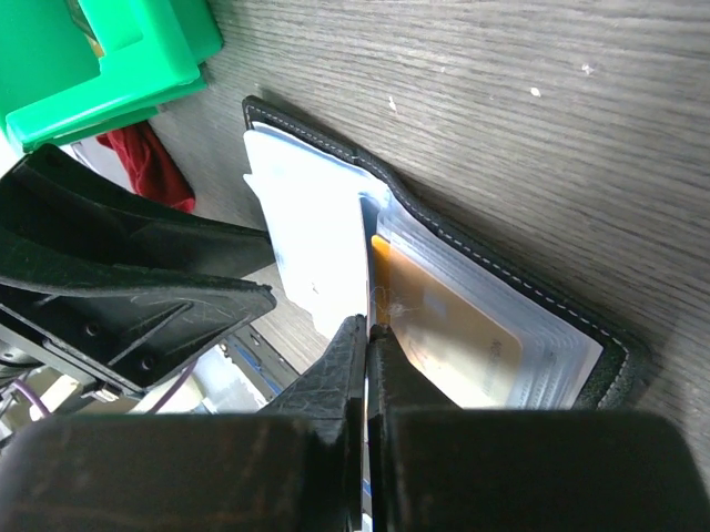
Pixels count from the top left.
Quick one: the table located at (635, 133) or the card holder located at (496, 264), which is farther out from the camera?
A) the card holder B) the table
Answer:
A
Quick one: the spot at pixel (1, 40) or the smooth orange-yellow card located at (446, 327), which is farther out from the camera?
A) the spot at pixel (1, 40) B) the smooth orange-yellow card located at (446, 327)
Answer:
A
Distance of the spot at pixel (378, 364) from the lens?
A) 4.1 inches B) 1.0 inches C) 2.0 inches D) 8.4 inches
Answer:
A
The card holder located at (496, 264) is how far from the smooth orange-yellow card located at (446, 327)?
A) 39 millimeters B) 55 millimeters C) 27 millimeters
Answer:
C
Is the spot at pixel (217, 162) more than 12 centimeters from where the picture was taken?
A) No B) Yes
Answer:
B
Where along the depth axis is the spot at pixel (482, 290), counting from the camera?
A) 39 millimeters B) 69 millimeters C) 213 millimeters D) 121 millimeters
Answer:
D
